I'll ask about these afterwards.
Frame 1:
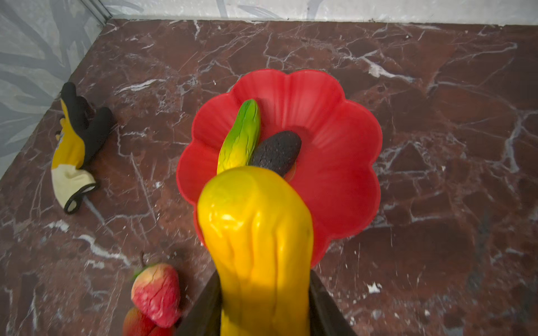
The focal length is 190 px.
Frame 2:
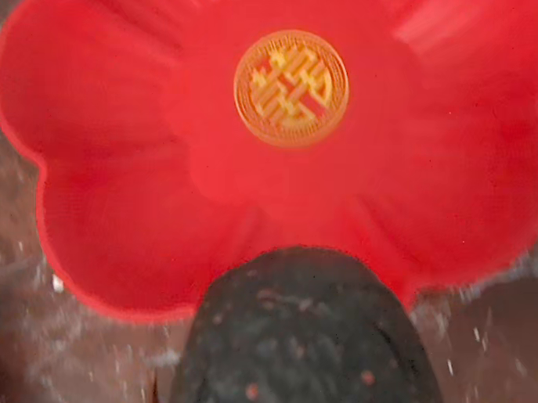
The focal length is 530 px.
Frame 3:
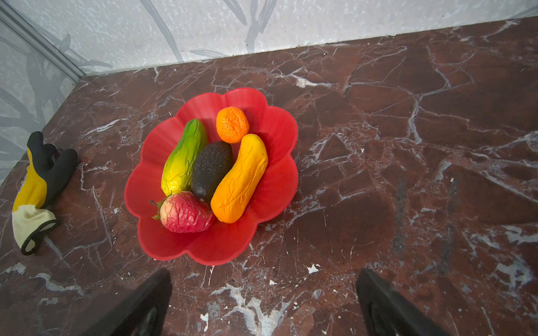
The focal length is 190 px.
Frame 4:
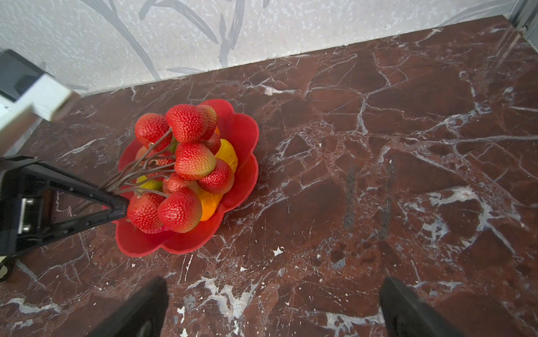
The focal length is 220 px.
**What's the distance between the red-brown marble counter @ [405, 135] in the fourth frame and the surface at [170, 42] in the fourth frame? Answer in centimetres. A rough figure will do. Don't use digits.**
fifty-four centimetres

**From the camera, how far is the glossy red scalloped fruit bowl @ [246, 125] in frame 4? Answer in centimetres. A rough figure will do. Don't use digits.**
thirty-five centimetres

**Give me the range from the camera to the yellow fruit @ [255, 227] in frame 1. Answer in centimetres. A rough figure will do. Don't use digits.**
seven centimetres

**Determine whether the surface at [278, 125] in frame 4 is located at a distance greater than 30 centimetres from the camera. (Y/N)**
Y

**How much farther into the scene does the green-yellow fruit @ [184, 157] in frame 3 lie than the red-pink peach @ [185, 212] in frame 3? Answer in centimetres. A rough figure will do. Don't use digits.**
four centimetres

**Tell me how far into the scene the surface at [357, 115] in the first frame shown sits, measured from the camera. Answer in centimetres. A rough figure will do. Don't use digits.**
twenty-four centimetres

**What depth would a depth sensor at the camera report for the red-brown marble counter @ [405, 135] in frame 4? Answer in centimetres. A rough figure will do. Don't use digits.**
thirty-two centimetres

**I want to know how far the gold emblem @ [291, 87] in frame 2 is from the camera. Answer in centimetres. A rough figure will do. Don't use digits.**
twenty-eight centimetres

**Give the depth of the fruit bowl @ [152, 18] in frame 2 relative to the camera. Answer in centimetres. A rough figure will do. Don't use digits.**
twenty-eight centimetres

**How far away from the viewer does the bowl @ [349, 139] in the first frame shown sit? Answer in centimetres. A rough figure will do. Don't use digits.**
twenty-four centimetres

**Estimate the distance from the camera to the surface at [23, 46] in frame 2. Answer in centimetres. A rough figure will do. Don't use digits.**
twenty-five centimetres

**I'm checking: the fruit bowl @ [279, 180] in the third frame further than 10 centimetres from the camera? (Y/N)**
Y

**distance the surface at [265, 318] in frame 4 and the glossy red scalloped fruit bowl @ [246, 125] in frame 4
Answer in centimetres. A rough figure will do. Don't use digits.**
twenty-five centimetres

